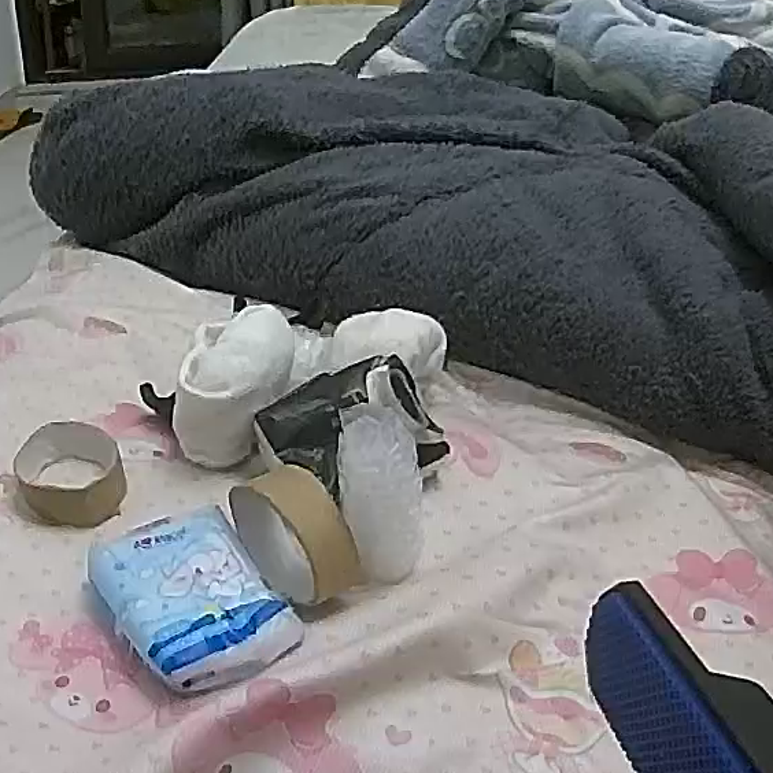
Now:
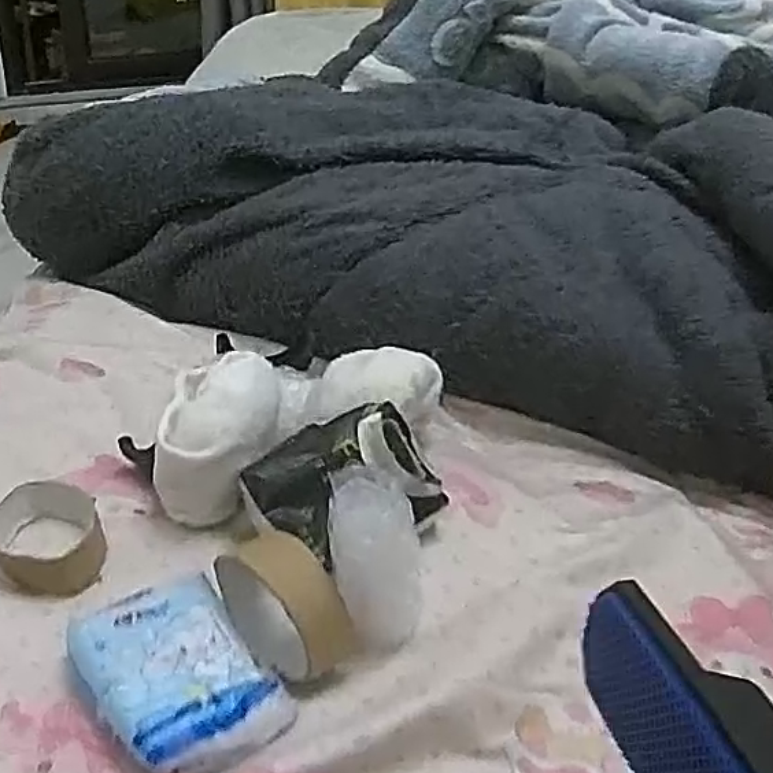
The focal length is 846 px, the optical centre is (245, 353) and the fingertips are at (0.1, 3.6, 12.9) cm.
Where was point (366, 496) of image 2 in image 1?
[373, 434]
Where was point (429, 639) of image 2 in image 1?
[429, 575]
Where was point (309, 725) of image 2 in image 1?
[314, 646]
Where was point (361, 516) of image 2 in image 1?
[368, 451]
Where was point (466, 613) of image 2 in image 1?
[464, 554]
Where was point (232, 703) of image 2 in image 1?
[243, 619]
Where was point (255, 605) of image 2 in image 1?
[267, 533]
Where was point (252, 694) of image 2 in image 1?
[263, 611]
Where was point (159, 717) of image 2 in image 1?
[174, 630]
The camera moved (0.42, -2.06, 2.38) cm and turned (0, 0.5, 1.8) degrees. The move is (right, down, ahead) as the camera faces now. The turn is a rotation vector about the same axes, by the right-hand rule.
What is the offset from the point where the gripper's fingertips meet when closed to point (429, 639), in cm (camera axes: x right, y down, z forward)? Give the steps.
In image 1: (429, 575)
Lens distortion: too large to triangulate
Depth ≈ 29.1 cm
Right of the camera ≈ 6.7 cm
Down from the camera ≈ 10.4 cm
From the fingertips = (right, down, depth) - fingertips = (6.7, 10.4, 29.1) - (0.1, 3.6, 12.9) = (6.6, 6.8, 16.2) cm
Would closing now pinch that exact spot? no
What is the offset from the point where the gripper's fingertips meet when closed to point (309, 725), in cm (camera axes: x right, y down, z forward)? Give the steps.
In image 1: (314, 646)
Lens distortion: too large to triangulate
Depth ≈ 25.5 cm
Right of the camera ≈ 2.1 cm
Down from the camera ≈ 12.1 cm
From the fingertips = (right, down, depth) - fingertips = (2.1, 12.1, 25.5) - (0.1, 3.6, 12.9) = (2.0, 8.5, 12.6) cm
Would closing now pinch that exact spot? no
